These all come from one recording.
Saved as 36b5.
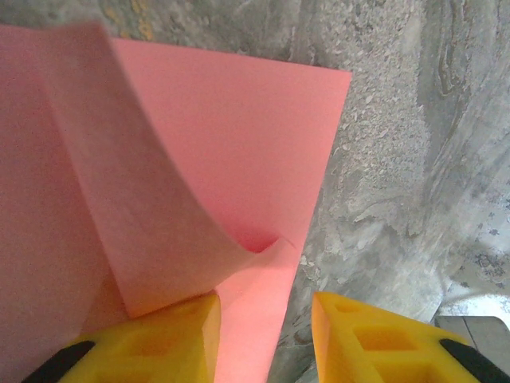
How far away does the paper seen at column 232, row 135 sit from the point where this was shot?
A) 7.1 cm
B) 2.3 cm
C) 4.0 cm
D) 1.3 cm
A
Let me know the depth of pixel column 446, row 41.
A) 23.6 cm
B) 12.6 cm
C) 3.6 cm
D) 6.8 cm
B
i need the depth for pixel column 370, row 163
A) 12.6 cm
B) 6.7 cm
A
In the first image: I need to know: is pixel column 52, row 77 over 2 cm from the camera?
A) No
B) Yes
B
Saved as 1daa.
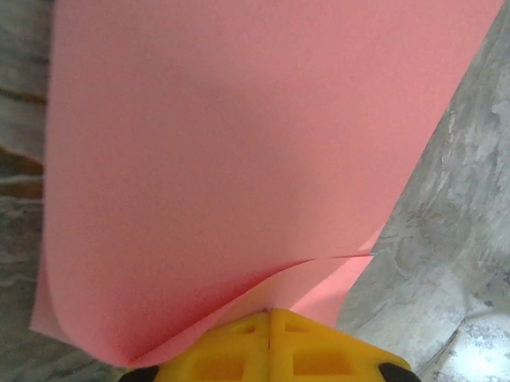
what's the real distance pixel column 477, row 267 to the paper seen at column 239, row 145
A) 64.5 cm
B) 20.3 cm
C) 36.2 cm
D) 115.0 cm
C
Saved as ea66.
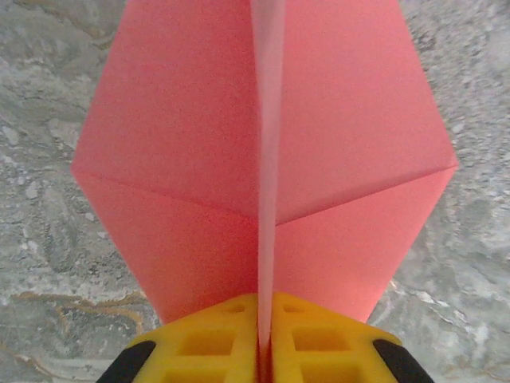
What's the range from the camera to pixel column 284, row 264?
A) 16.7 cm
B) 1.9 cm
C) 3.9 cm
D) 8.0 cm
D
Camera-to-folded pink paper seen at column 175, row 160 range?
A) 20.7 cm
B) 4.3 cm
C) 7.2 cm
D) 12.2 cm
C
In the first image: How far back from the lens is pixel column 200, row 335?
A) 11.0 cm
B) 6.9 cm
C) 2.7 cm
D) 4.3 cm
B
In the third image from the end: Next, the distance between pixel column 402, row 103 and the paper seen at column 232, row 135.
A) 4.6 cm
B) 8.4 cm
B
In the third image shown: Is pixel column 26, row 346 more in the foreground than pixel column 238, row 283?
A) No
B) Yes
A
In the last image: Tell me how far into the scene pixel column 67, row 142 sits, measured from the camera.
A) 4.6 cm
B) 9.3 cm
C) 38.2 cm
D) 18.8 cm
B
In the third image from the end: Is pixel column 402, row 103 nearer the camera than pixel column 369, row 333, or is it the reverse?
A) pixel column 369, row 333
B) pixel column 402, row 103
A
